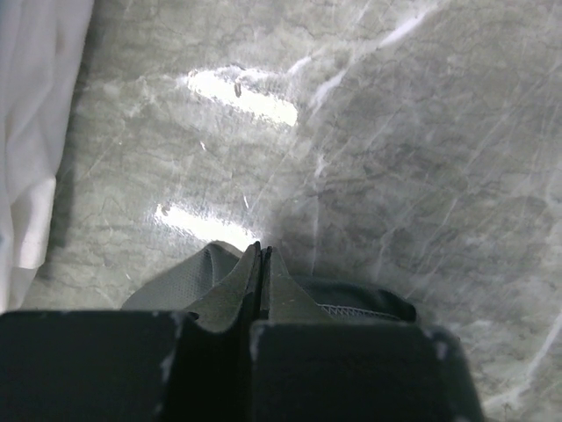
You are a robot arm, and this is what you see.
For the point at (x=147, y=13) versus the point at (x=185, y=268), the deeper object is the point at (x=185, y=268).
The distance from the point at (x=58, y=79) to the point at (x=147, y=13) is 49 mm.
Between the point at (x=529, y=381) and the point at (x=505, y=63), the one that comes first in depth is the point at (x=505, y=63).
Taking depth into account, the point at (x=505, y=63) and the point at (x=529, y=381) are 156 mm apart.
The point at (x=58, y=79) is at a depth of 149 mm.
